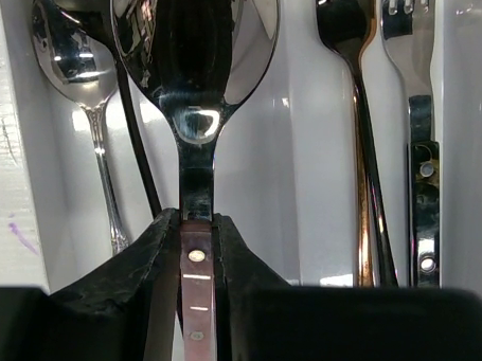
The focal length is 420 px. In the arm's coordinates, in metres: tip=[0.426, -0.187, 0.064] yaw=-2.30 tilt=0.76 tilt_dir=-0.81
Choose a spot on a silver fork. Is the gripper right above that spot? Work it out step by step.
Silver fork: pixel (407, 10)
Spot straight below the gripper: (196, 221)
Offset right in the picture ≈ 0.093 m
Offset up in the picture ≈ 0.084 m
Picture right, in the arm's axes = (cos(yaw), sin(yaw)) = (cos(-2.30), sin(-2.30)) = (-0.666, -0.746)
Picture up, in the arm's axes = (-sin(yaw), cos(yaw)) = (0.746, -0.666)
Move = offset right × picture right + offset up × picture up = 0.093 × (-0.666, -0.746) + 0.084 × (0.746, -0.666) = (0.001, -0.125) m
Goal = tip + move = (0.426, -0.187) + (0.001, -0.125) = (0.427, -0.312) m
Distance to move = √(0.001² + (-0.125)²) = 0.125 m
Lined up (within 0.02 m)? 0.125 ≥ 0.02, so no
